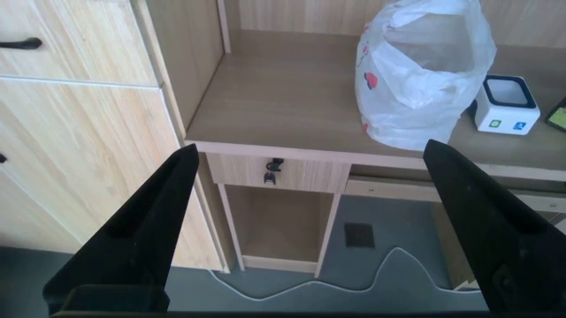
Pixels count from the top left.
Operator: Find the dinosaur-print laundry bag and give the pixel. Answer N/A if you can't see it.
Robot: N/A
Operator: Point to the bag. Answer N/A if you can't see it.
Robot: (424, 79)
